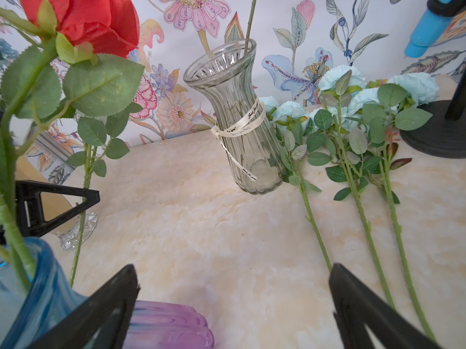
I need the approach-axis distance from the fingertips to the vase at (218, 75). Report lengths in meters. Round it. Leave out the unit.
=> 0.17
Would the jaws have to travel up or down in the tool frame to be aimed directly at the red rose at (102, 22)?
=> up
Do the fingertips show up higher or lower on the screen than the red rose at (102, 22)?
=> Lower
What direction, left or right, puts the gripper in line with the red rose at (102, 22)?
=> left
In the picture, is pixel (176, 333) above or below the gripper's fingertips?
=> Below
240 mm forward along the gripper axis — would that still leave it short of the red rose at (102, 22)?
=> No
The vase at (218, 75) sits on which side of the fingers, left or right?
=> left
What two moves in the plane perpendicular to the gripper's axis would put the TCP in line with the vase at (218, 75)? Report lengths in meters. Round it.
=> left: 0.02, up: 0.08
